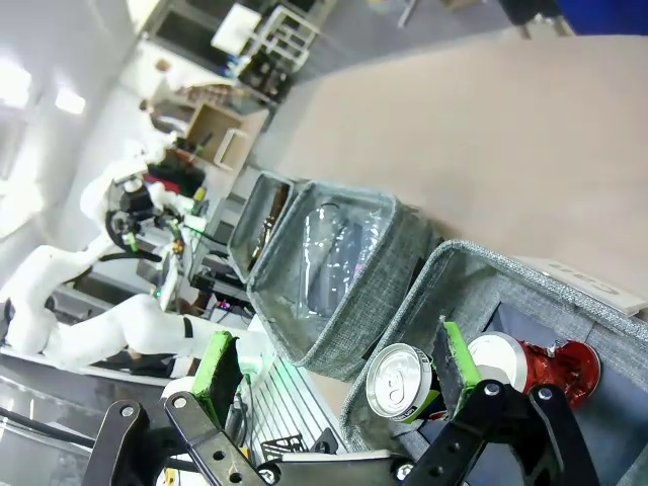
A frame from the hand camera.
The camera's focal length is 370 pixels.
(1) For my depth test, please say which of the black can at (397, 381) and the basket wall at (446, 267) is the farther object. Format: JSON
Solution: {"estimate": "basket wall"}
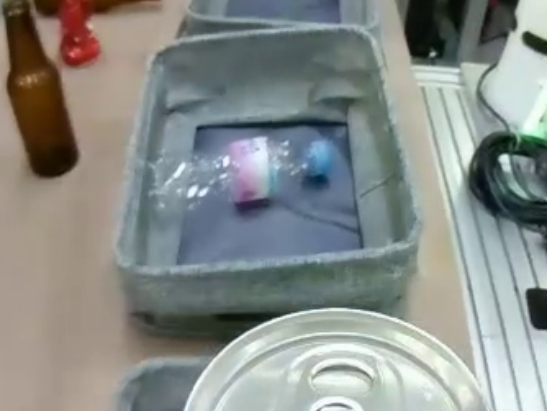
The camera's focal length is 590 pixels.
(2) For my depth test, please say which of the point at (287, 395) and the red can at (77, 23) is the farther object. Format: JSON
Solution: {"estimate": "red can at (77, 23)"}
